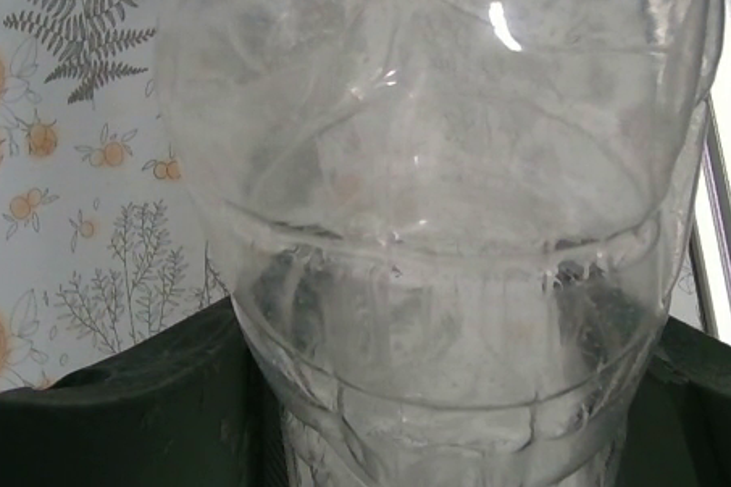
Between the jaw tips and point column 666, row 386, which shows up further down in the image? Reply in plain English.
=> In the image, point column 666, row 386 appears further down.
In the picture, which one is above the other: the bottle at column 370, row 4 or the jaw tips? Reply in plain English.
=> In the picture, the bottle at column 370, row 4 is above the jaw tips.
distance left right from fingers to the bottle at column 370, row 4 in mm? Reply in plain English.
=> Probably 37 mm to the left.
